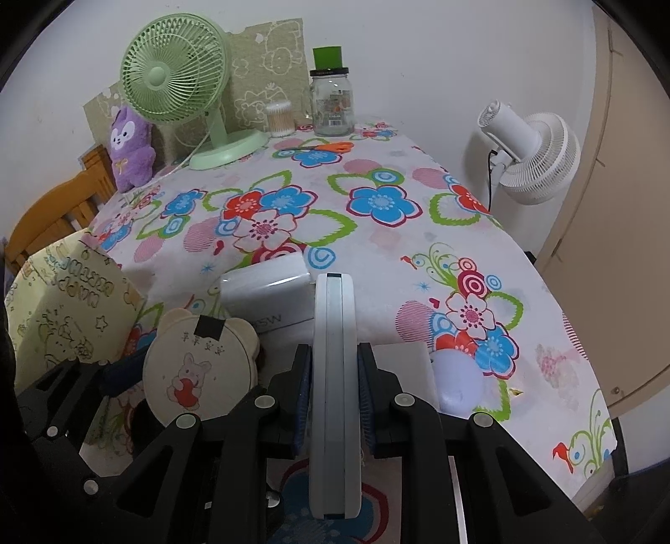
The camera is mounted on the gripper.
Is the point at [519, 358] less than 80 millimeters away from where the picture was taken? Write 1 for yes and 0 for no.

0

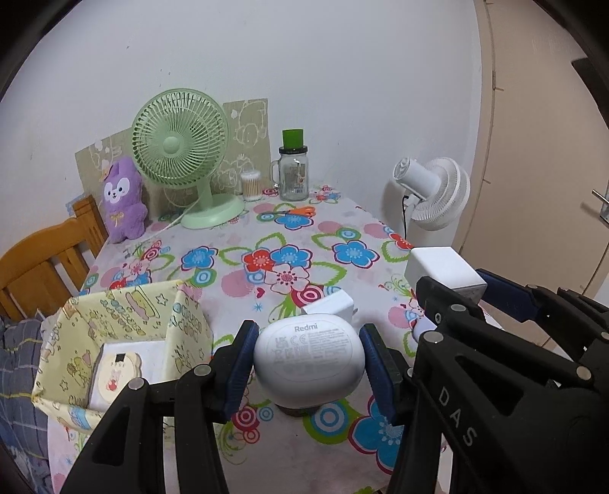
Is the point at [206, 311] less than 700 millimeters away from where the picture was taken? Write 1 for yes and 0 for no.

1

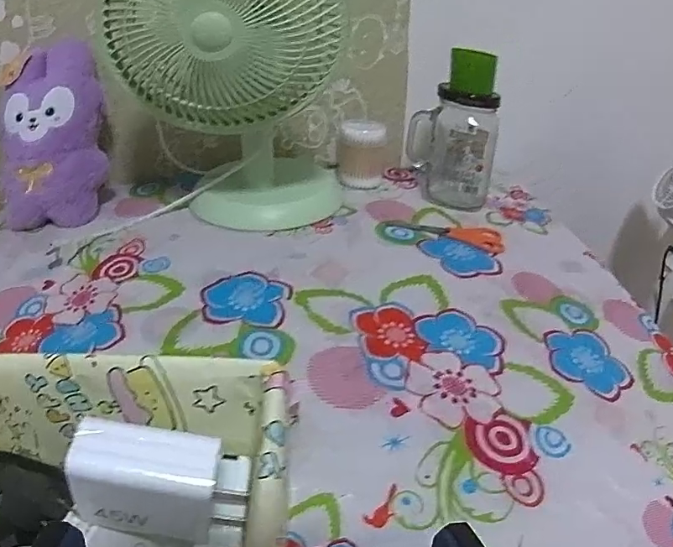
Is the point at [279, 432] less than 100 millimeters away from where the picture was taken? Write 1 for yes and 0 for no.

0

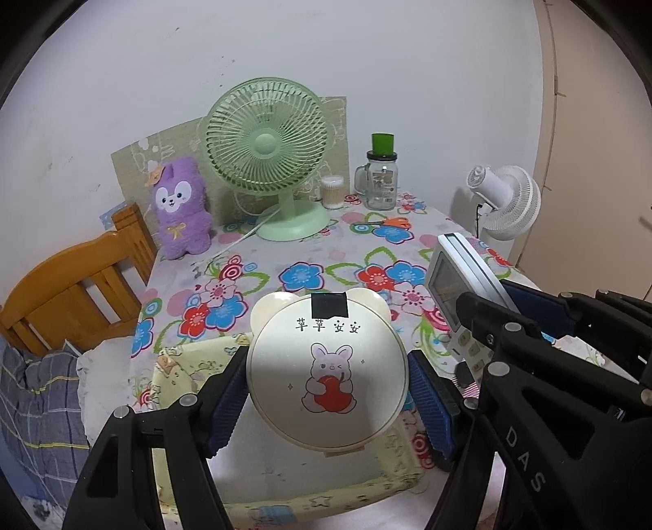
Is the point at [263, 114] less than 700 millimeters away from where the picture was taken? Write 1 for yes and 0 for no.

1

